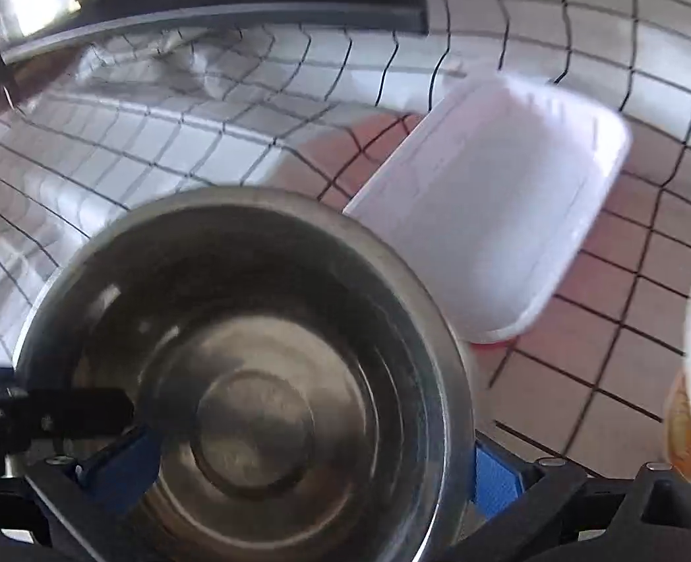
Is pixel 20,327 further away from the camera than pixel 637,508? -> yes
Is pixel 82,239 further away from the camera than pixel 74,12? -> no
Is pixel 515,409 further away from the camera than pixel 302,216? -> yes
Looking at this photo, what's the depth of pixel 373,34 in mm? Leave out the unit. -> 383
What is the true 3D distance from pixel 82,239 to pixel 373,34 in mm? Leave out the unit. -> 294
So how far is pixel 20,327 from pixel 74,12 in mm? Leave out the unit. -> 387
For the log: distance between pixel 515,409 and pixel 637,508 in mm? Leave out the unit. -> 154
